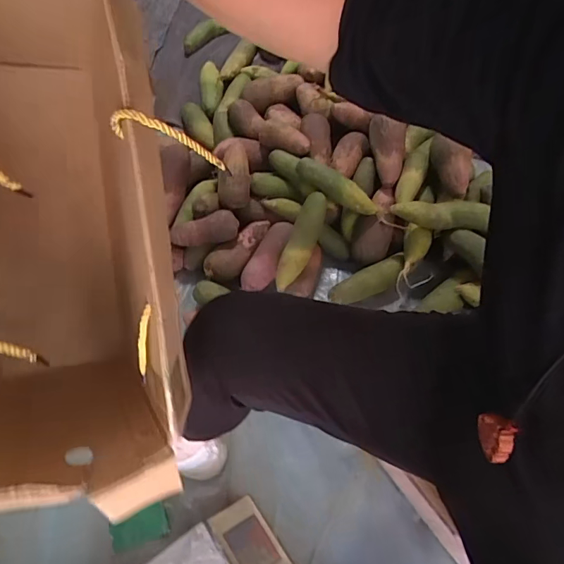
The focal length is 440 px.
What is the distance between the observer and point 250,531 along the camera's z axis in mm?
706

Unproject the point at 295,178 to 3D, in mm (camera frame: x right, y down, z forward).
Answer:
(30, -224, 953)

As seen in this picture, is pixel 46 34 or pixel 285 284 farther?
pixel 285 284

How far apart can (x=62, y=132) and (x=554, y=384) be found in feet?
1.781

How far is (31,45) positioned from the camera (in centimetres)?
47.4

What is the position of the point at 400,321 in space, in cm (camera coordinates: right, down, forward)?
(14.4, 4.8, 53.8)

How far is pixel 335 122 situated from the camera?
105.1cm

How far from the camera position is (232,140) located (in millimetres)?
1018

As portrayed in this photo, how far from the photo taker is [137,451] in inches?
14.23

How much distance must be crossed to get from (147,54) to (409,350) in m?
1.341

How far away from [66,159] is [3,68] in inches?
4.25

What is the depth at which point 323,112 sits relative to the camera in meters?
1.052

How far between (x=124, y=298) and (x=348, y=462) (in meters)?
0.505

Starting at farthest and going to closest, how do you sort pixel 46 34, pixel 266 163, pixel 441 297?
pixel 266 163, pixel 441 297, pixel 46 34

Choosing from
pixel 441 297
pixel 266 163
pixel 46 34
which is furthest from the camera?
pixel 266 163

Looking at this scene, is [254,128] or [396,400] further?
[254,128]

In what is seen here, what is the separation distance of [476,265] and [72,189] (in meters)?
0.713

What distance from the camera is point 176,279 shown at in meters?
0.959

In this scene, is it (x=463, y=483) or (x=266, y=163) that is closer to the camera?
(x=463, y=483)

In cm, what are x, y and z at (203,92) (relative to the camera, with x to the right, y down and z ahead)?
(-22.3, -53.6, 125.4)

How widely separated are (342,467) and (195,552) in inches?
11.04

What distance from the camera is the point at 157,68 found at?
1.351 m

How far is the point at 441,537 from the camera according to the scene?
2.332 ft
